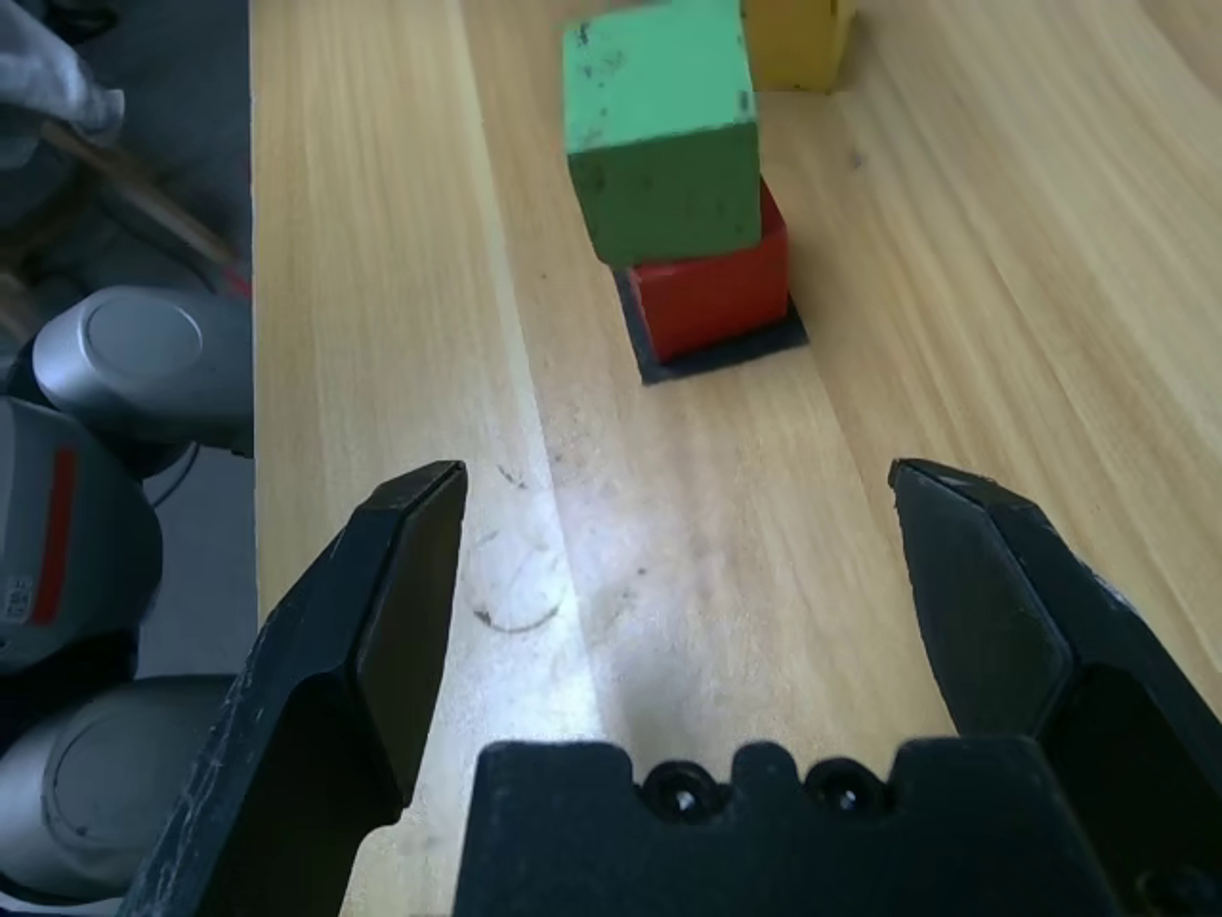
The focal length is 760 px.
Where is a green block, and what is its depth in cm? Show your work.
Position in the image: (659, 100)
Endpoints: (565, 145), (755, 120)
Size in the image = sqrt((755 - 565)**2 + (145 - 120)**2) = 192 px
Actual size ~ 3.8 cm
Depth = focal length * actual size / size in the image = 760 * 3.8 / 192 = 15.0 cm
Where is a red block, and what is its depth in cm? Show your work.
Position in the image: (701, 300)
Endpoints: (637, 299), (786, 245)
Size in the image = sqrt((786 - 637)**2 + (299 - 245)**2) = 158 px
Actual size ~ 3.9 cm
Depth = focal length * actual size / size in the image = 760 * 3.9 / 158 = 18.8 cm
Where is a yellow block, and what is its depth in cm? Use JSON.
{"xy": [795, 37], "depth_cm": 23.3}
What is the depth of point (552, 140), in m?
0.262
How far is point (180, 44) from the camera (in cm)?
161.4
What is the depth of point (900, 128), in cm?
23.8
